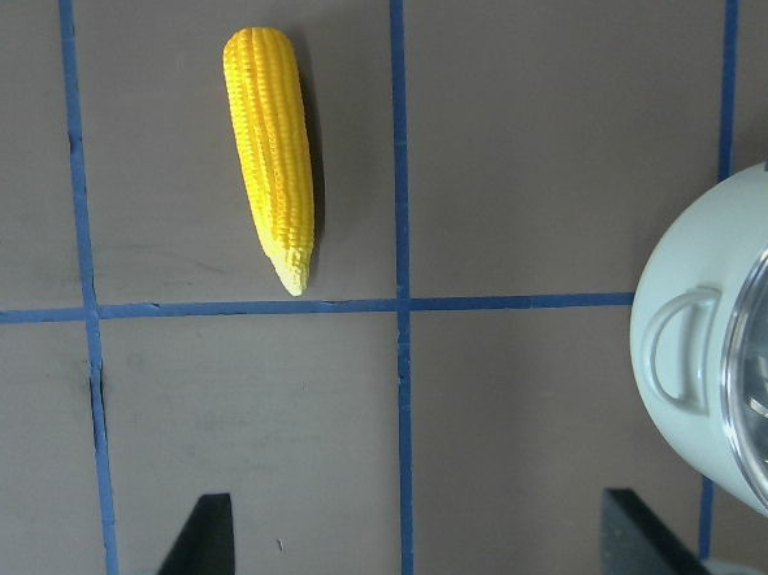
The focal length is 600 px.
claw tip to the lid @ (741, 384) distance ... 26.0 cm.
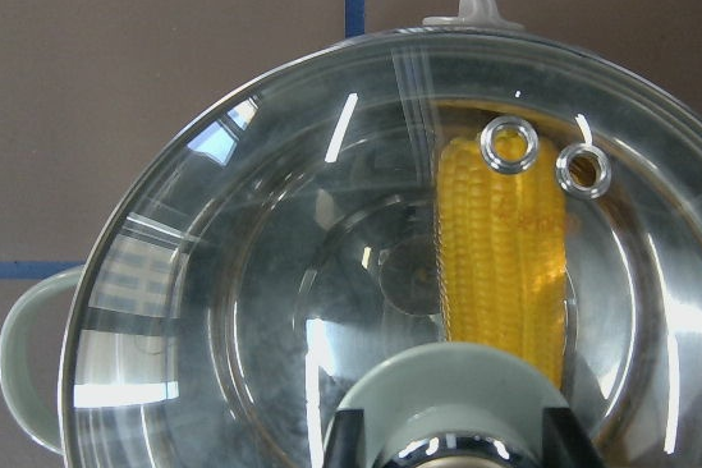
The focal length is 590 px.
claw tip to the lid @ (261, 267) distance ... 12.4 cm.
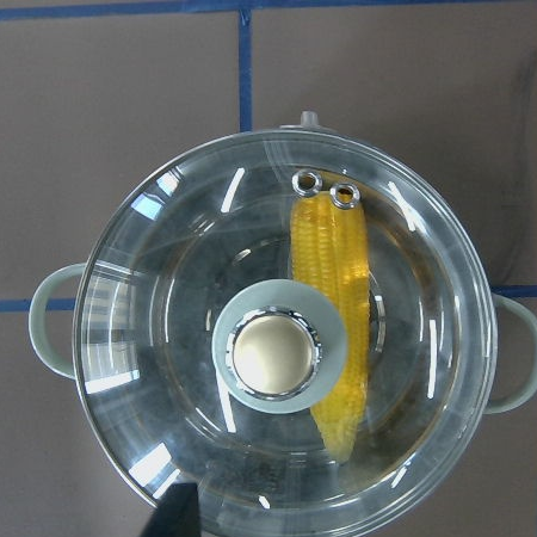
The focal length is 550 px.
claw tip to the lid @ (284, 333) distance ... 10.8 cm.
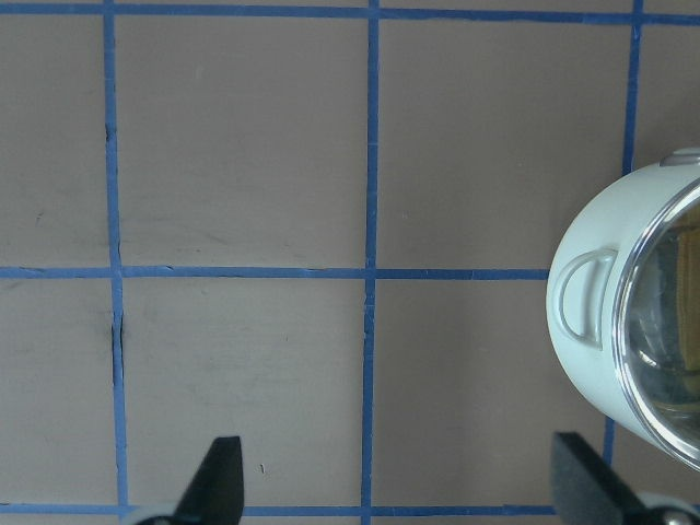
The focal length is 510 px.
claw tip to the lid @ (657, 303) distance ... 39.4 cm.
